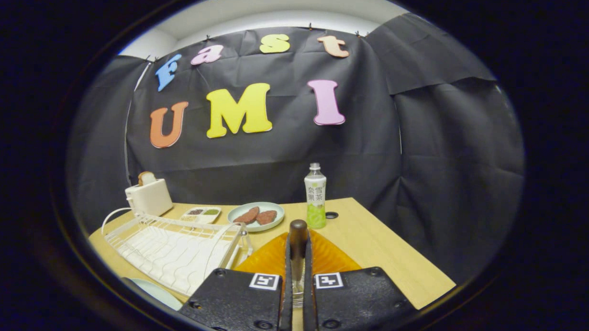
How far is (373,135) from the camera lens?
2.318 feet

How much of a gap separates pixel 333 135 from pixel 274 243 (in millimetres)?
673

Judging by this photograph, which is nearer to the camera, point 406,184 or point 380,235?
point 380,235

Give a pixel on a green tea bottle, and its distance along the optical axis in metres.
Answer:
(315,196), 0.376 metres

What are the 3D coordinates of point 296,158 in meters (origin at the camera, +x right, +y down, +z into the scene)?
(0.011, -0.039, 0.708)

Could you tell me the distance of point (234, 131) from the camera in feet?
2.251

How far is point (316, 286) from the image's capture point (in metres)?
0.052

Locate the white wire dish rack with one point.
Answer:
(175, 248)

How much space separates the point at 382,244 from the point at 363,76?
2.995ft

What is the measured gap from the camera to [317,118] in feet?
2.290

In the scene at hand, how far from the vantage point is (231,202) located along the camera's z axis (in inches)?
27.44

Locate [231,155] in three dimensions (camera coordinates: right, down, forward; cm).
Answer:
(-29.8, -5.5, 68.7)

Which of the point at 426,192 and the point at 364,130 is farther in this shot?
the point at 364,130

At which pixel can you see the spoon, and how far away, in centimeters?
[297, 228], 11.2 centimeters

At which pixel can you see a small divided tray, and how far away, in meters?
(202,213), 0.488 meters

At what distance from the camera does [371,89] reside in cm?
67.2

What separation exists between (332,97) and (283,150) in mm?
398

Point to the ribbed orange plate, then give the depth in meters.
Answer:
(268, 259), 0.088 meters

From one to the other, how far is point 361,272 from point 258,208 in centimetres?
51.5

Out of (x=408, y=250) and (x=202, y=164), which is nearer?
(x=408, y=250)

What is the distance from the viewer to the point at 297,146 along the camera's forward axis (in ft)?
2.306

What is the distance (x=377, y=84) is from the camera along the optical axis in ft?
2.153

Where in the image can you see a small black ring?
[331, 215]
